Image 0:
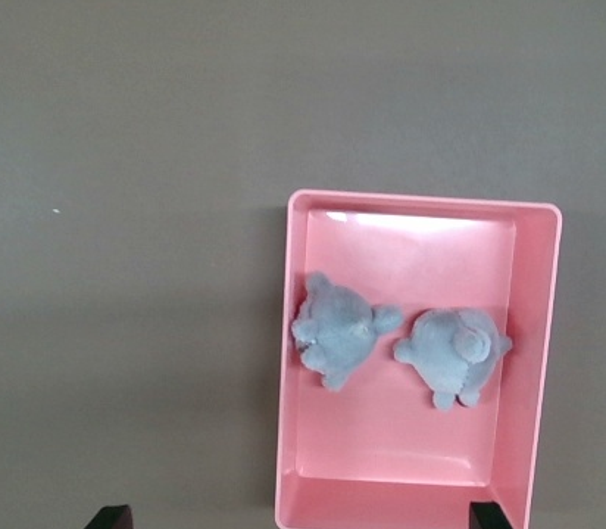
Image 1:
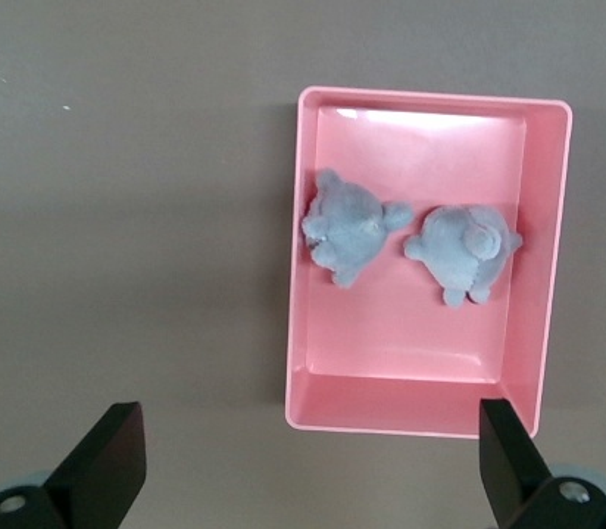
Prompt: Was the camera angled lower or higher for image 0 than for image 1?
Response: Higher

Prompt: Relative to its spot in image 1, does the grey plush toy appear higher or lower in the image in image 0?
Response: Lower

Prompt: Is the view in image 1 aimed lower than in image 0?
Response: Yes

